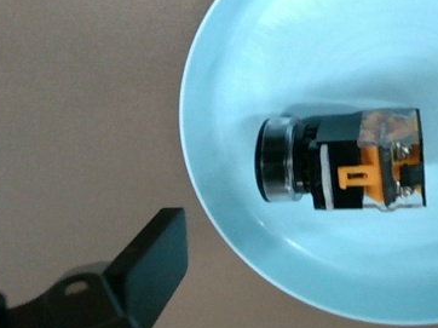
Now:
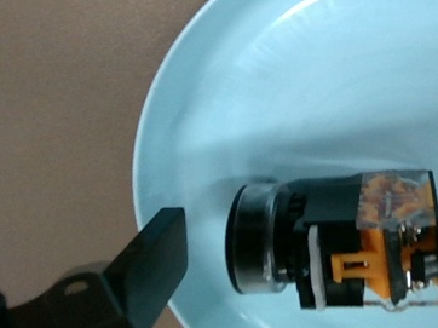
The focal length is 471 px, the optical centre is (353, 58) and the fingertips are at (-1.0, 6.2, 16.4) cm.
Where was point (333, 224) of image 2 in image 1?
[339, 143]
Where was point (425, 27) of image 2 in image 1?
out of view
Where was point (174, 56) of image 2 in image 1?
[212, 14]
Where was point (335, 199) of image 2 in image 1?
[341, 124]
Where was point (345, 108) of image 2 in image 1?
[349, 57]
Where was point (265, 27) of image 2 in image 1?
out of view
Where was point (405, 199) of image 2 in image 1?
[397, 127]
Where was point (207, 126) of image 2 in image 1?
[237, 73]
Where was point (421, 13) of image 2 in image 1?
out of view
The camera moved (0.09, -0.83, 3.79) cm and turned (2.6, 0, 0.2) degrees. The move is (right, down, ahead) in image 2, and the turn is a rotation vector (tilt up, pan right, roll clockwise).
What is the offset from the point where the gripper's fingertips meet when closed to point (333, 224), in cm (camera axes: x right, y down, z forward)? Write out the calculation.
Match in image 1: (339, 143)
Lens distortion: small
Corrected for the turn = (339, 143) rotated by (-2.6, 0, -0.2) degrees = (339, 165)
Shift in y = 165 - 224 = -59 px
Pixels from centre = 165 - 58 = 107 px
Depth = (focal length · move down - pixels from centre · move ahead) / shift = (471 · (-0.83) - 107 · 3.79) / (-59) = (-390.93 - 405.53) / (-59) = -796.46 / (-59) = 13.5 cm
Right of the camera = (x - centre x) · depth / focal length = (333 - 353) · 13.5 / 471 = -0.6 cm
Down from the camera = (y - centre y) · depth / focal length = (224 - 58) · 13.5 / 471 = 4.8 cm
From the fingertips = (right, down, depth) - fingertips = (-0.6, 4.8, 13.5) - (-1.0, 6.2, 16.4) = (0.4, -1.4, -2.9) cm
Between the fingers? maybe
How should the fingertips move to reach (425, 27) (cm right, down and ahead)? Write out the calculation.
Match in image 1: out of view, so can't triangulate
Depth ≈ 15.1 cm
Right of the camera = (x - centre x) · depth / focal length = (425 - 353) · 15.1 / 471 = 2.3 cm
Down from the camera = (y - centre y) · depth / focal length = (27 - 58) · 15.1 / 471 = -1.0 cm
From the fingertips = (right, down, depth) - fingertips = (2.3, -1.0, 15.1) - (-1.0, 6.2, 16.4) = (3.3, -7.2, -1.3) cm
Between the fingers? no
